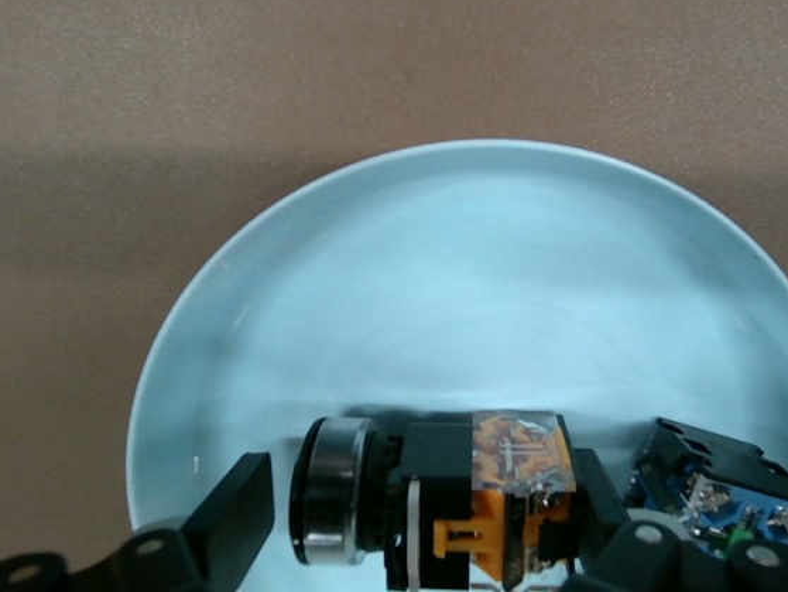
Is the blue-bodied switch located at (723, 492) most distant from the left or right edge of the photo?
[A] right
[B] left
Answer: B
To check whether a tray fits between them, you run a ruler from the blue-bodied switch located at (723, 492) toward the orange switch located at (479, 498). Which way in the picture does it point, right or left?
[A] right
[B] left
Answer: B
